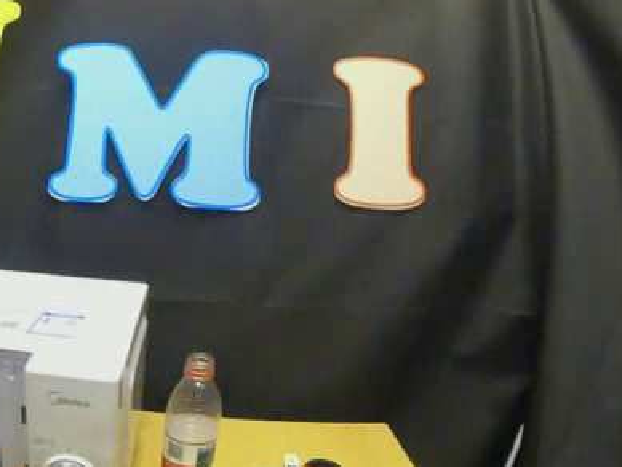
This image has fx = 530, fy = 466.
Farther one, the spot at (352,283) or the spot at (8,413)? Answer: The spot at (352,283)
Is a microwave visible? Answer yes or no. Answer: Yes
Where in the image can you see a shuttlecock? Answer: This photo doesn't show any shuttlecock.
